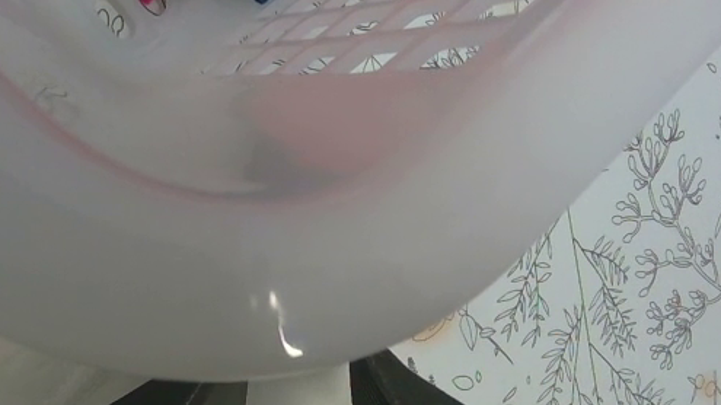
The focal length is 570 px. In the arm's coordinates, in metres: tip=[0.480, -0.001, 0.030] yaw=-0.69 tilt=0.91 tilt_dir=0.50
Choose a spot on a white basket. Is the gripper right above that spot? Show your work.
White basket: pixel (0, 163)
Spot straight below the gripper: (278, 330)
Offset right in the picture ≈ -0.064 m
Offset up in the picture ≈ 0.032 m
Picture right, in the arm's axes = (cos(yaw), sin(yaw)) = (cos(-0.69), sin(-0.69)) = (0.771, -0.637)
Picture up, in the arm's axes = (-sin(yaw), cos(yaw)) = (0.637, 0.771)
Move = offset right × picture right + offset up × picture up = -0.064 × (0.771, -0.637) + 0.032 × (0.637, 0.771) = (-0.029, 0.065) m
Target = tip + move = (0.480, -0.001) + (-0.029, 0.065) = (0.451, 0.064) m
Distance to move = √((-0.029)² + 0.065²) = 0.071 m
Lined up (within 0.02 m)? 0.071 ≥ 0.02, so no
